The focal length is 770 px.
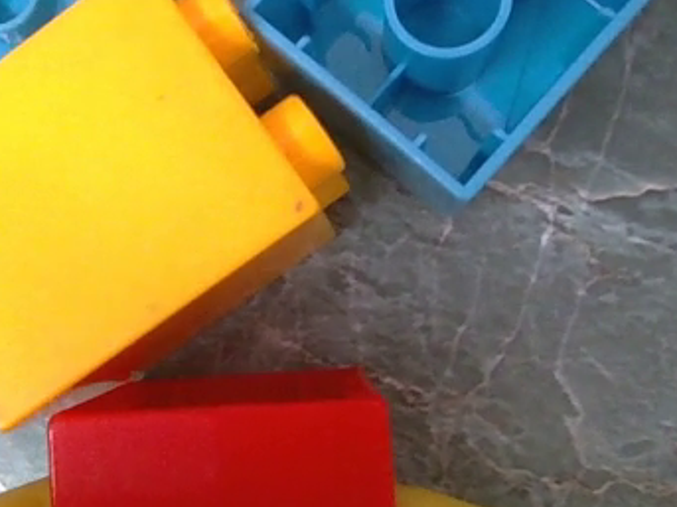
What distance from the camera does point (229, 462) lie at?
68 millimetres

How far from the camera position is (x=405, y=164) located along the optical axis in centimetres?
8.7

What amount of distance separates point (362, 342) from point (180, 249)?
0.037 meters

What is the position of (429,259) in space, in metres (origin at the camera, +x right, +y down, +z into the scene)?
(0.011, 0.001, 0.102)

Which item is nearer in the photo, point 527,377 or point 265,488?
point 265,488

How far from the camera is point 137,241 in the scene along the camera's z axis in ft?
0.237

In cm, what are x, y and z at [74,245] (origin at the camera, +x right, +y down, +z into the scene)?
(-2.6, -0.1, 7.3)

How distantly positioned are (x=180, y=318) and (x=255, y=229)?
1.4 centimetres

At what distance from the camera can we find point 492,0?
0.085 m

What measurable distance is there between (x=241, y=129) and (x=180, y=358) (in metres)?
0.042

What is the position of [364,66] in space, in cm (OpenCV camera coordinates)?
(0.3, -2.4, 9.9)

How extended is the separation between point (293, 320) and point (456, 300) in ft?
0.070

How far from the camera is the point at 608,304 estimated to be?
0.331 ft

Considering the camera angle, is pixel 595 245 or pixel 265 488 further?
pixel 595 245

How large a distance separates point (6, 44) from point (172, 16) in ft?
0.085

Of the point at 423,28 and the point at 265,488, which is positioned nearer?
the point at 265,488

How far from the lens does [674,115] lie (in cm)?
10.2

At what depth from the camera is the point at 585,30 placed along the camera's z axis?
0.314 feet

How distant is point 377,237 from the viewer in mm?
103

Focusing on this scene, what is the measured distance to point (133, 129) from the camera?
0.239ft
